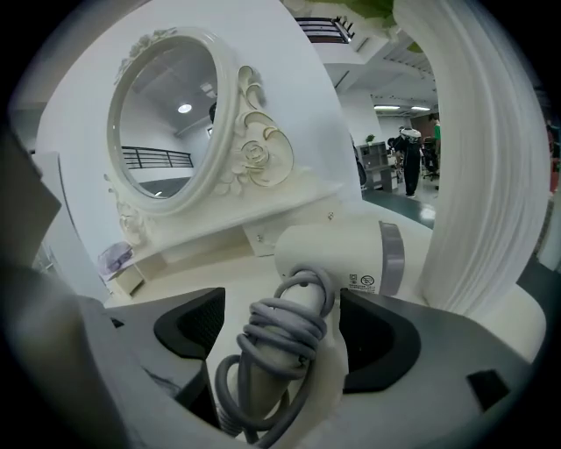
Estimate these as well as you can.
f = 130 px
Q: Pixel column 210, row 295: less than 11 centimeters from camera? (yes/no)
A: yes
Q: What's nearer the camera in this picture, pixel column 383, row 183 or pixel column 323, row 266?
A: Pixel column 323, row 266, I think.
Q: Let me know the depth of the white hair dryer at pixel column 333, row 254.
A: Estimated at 8.1 centimeters.
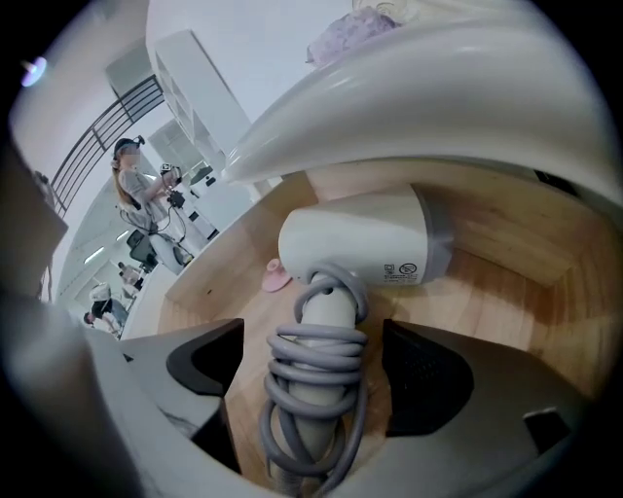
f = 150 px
Q: Pixel column 190, row 319: less than 33 centimeters from camera? (yes/no)
A: yes
Q: Let me know the depth of pixel column 271, row 228.
A: Estimated at 19.7 centimeters.
